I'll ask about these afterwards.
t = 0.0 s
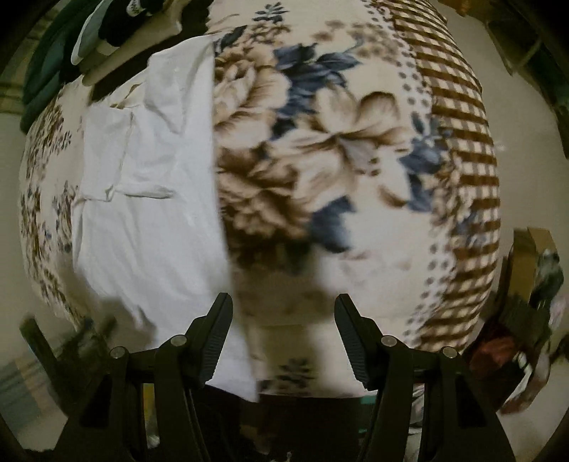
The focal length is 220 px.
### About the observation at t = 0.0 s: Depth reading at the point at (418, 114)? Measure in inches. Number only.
7.6

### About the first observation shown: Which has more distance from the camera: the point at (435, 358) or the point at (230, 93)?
point at (230, 93)

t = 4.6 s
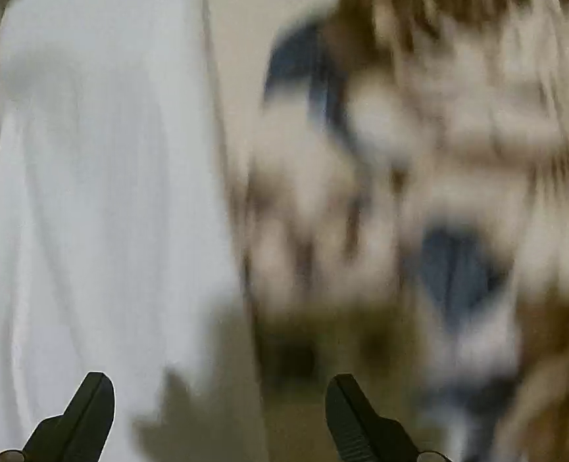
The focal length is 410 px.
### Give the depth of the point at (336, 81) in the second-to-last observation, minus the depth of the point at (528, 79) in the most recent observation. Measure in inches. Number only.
1.1

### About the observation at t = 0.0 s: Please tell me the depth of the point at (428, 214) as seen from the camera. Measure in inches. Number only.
8.3

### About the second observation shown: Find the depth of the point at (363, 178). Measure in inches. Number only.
8.1

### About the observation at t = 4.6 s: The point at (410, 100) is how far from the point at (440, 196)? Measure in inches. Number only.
2.1

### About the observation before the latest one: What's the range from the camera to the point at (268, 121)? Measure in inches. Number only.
9.1

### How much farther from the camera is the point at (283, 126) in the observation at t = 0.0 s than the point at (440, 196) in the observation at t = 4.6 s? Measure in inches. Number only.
1.5

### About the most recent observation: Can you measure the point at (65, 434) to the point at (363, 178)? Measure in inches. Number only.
6.9

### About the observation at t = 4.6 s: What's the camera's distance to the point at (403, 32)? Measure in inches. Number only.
8.1

